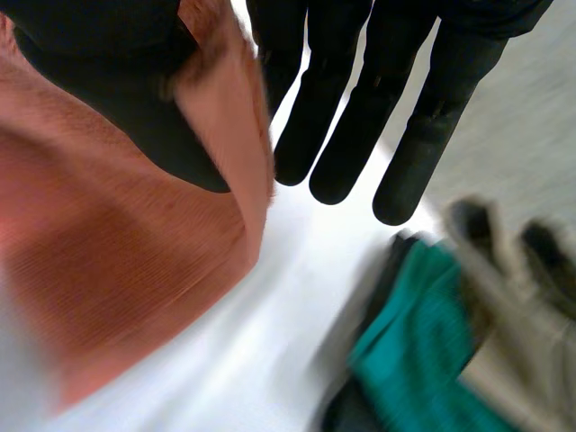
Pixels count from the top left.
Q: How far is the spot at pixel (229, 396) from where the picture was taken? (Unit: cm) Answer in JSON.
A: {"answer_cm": 23.3}
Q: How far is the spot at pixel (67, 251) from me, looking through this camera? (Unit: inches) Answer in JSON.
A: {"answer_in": 8.0}
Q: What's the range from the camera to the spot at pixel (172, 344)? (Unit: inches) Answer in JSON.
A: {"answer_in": 8.9}
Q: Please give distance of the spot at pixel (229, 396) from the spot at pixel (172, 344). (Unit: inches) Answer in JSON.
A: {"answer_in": 2.1}
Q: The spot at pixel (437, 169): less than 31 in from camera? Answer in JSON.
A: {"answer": true}
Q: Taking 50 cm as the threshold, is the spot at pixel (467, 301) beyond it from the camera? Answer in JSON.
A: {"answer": false}
